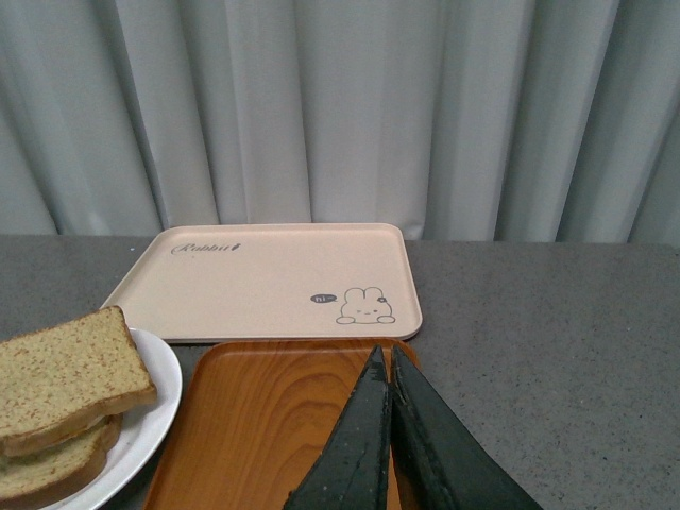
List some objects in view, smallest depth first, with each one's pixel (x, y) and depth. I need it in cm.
- bread slice: [48, 476], 30.2 cm
- bread slice: [57, 381], 33.5 cm
- white plate: [145, 428], 34.9 cm
- brown wooden tray: [254, 418], 37.5 cm
- beige cutting board: [221, 283], 55.8 cm
- gray curtain: [513, 120], 58.0 cm

